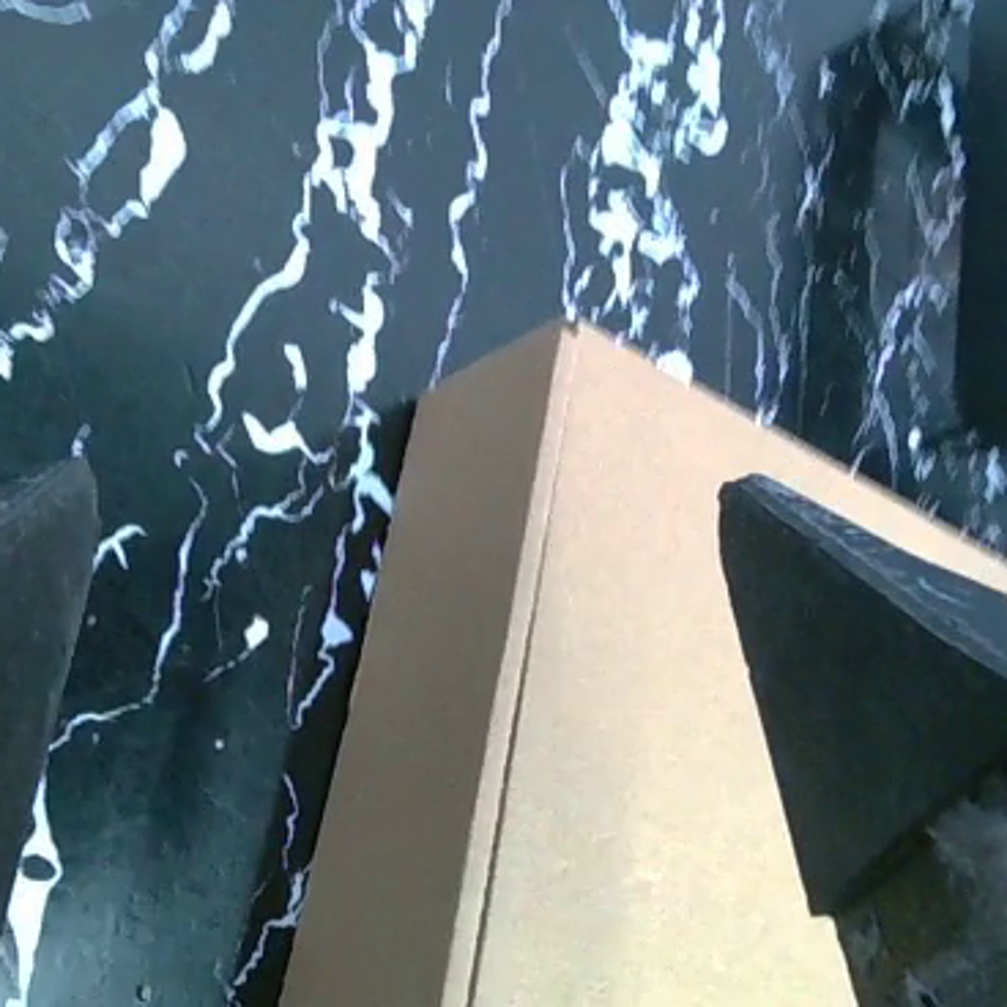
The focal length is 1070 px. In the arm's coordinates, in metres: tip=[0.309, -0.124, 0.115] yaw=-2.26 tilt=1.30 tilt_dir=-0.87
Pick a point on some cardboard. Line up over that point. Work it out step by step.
Cardboard: pixel (559, 822)
Going straight down, the gripper lands at: (136, 598)
Offset right in the image ≈ 0.065 m
Offset up in the image ≈ -0.043 m
Image right, in the arm's axes = (cos(yaw), sin(yaw)) = (cos(-2.26), sin(-2.26)) = (-0.636, -0.772)
Image up, in the arm's axes = (-sin(yaw), cos(yaw)) = (0.772, -0.636)
Move = offset right × image right + offset up × image up = 0.065 × (-0.636, -0.772) + (-0.043) × (0.772, -0.636) = (-0.075, -0.023) m
New position = tip + move = (0.309, -0.124) + (-0.075, -0.023) = (0.234, -0.147) m
Length of the move = √((-0.075)² + (-0.023)²) = 0.078 m
Already lined up (within 0.02 m)? 0.078 ≥ 0.02, so no
